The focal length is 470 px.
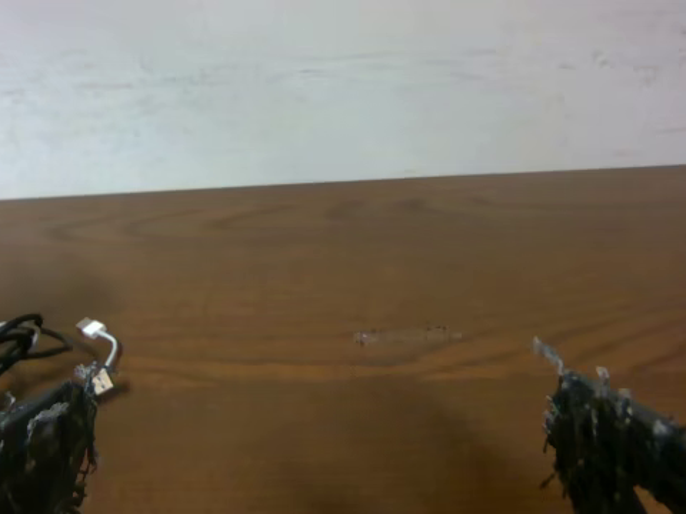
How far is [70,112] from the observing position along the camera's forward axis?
55.2cm

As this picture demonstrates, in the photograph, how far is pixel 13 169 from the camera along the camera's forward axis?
0.586m

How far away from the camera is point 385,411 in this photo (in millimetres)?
302

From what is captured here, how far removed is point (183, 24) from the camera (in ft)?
1.678

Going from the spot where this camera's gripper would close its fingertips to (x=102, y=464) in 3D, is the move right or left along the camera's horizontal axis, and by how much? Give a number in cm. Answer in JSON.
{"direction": "left", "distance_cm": 13.9}

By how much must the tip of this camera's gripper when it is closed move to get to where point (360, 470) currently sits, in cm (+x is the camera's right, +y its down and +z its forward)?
(1.7, 8.8, 17.3)

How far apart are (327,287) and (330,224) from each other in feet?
0.391

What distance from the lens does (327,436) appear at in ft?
0.942

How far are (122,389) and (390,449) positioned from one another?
191 millimetres

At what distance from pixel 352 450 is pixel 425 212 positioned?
323mm

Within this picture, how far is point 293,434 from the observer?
0.942 feet

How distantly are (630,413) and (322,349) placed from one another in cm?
28.4

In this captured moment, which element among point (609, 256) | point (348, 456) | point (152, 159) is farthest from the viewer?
point (152, 159)

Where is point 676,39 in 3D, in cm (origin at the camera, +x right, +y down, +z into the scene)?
(38.0, -24.9, 55.3)

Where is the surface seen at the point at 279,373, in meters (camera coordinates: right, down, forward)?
(-0.046, 0.084, 0.332)

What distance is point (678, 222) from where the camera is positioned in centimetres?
50.4

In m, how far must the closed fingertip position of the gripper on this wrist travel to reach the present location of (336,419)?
0.214

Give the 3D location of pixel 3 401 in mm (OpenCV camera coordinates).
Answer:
(-240, 103, 309)

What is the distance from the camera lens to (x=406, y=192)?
23.11 inches

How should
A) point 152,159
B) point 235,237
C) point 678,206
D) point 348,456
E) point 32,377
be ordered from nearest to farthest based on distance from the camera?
point 348,456 < point 32,377 < point 235,237 < point 678,206 < point 152,159

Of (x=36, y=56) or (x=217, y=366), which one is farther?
(x=36, y=56)

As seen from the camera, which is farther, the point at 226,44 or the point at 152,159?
the point at 152,159

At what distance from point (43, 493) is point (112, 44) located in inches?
22.29

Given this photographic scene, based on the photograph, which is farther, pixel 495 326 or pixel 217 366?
pixel 495 326

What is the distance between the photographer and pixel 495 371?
0.330m

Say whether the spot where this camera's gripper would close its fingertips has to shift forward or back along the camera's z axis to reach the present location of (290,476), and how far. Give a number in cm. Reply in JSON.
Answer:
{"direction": "forward", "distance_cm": 16.9}

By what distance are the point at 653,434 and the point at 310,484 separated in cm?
22.3
